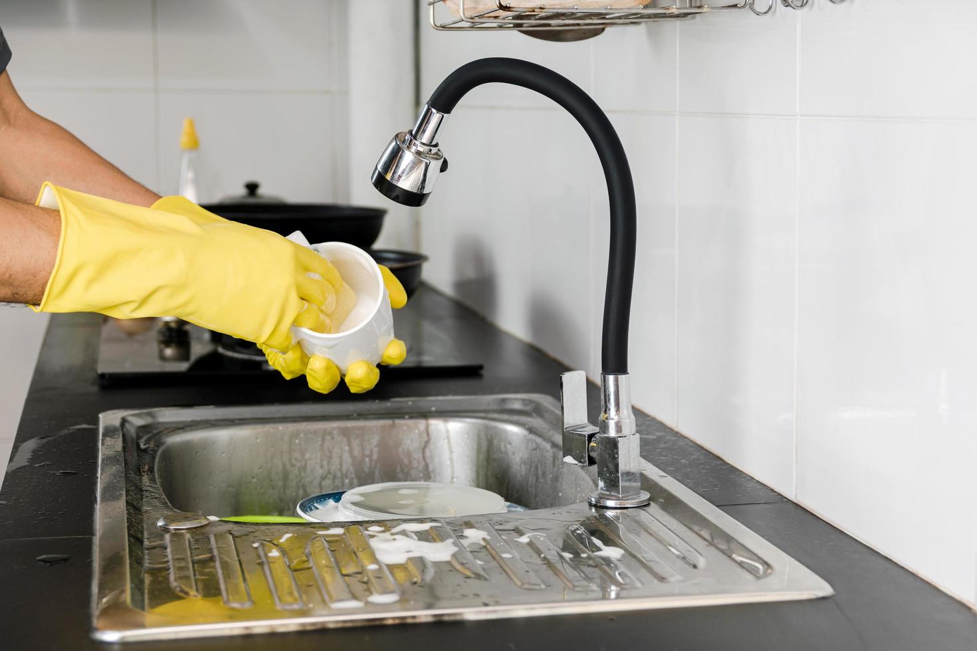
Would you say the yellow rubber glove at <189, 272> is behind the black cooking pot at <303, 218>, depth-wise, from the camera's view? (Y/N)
N
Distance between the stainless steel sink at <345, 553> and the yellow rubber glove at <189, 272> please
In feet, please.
The yellow rubber glove at <189, 272> lies at a distance from the stainless steel sink at <345, 553> of about 0.8 ft.
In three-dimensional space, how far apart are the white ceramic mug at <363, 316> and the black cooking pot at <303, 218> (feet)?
The vector from the white ceramic mug at <363, 316> to the black cooking pot at <303, 218> has a length of 2.3 ft.
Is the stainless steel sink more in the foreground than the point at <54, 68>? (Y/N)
Y
